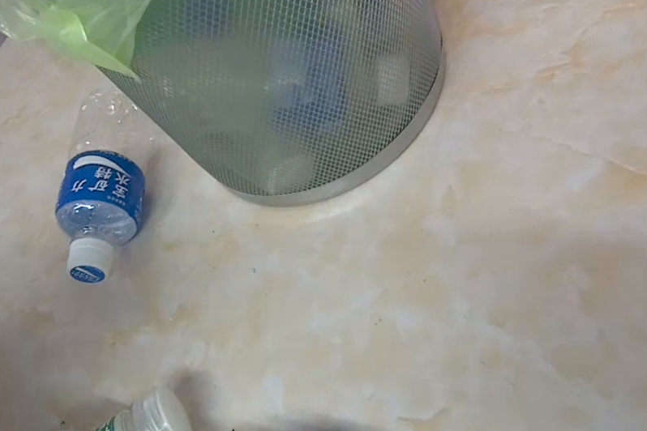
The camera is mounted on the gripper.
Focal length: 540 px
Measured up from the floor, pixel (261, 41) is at 13.9 cm.
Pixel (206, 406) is 0.0 cm above the floor.
